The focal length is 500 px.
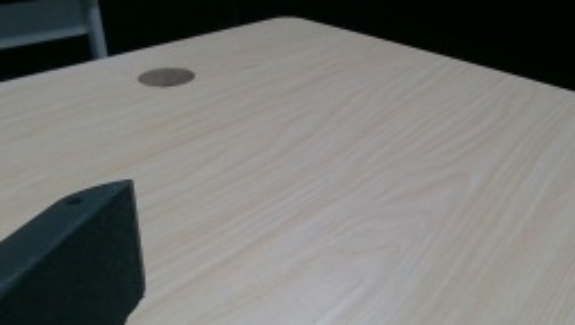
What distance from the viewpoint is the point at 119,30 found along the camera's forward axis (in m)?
2.409

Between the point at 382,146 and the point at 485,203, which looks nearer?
the point at 485,203

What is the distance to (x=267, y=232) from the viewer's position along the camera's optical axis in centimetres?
26.6

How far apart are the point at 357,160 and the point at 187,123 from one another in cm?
13.4

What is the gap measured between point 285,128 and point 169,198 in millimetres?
114

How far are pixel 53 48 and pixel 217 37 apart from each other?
2046 millimetres

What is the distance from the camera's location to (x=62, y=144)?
0.350 meters

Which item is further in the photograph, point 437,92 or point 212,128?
point 437,92

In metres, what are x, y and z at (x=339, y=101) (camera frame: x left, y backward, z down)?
(-0.045, -0.418, -0.052)

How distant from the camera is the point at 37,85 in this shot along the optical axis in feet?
1.442

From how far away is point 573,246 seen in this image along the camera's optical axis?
253 mm

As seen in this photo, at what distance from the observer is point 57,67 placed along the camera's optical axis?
7.793 feet

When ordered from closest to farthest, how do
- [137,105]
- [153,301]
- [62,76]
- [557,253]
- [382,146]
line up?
[153,301] → [557,253] → [382,146] → [137,105] → [62,76]

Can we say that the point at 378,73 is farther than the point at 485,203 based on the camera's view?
Yes

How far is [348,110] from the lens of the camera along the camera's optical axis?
1.314 ft

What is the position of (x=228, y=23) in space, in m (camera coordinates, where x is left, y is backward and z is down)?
(0.324, -2.828, -0.781)

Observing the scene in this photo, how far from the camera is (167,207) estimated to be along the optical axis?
0.938ft

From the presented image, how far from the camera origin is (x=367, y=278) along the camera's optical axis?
234 mm

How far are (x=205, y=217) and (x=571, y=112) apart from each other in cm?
32.3

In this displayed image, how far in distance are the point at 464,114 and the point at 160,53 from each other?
0.308m

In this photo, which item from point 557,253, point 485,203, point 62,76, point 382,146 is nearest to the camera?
point 557,253

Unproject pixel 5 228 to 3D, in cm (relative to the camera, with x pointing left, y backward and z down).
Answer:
(14.5, -27.1, 3.4)

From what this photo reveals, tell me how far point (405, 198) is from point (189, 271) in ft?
0.431
